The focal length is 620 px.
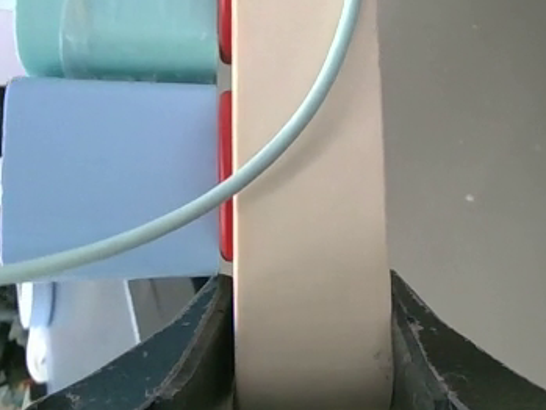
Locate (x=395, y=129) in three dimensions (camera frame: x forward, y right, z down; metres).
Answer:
(0.269, 0.054, -0.034)

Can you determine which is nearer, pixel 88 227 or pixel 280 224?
pixel 280 224

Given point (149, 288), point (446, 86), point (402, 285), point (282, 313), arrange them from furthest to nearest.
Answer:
point (149, 288)
point (446, 86)
point (402, 285)
point (282, 313)

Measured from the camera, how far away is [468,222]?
0.748 feet

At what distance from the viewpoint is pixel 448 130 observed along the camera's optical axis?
24.0 cm

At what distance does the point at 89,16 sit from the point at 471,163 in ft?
0.484

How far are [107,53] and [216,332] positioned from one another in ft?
0.243

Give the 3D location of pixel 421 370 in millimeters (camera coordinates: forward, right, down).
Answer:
(89, 22, 24)

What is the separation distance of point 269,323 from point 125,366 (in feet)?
0.099

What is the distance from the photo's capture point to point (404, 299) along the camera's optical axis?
0.121 metres

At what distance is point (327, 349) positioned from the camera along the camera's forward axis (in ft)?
0.365

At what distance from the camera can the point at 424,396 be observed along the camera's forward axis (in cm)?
8.2

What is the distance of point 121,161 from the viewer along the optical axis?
0.137 metres

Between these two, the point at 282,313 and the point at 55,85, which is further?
the point at 55,85

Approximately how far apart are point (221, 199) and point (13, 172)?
54 mm

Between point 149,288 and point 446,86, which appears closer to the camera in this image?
point 446,86

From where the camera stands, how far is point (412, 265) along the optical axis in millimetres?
255

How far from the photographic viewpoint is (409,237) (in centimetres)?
25.8

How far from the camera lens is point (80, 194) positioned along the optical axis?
0.138 meters

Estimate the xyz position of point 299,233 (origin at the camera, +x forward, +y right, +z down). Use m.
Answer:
(0.113, 0.005, 0.005)

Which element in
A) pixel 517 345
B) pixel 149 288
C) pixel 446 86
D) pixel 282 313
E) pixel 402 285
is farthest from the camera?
pixel 149 288

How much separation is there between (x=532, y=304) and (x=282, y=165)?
129 millimetres

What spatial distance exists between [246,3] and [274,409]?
77mm
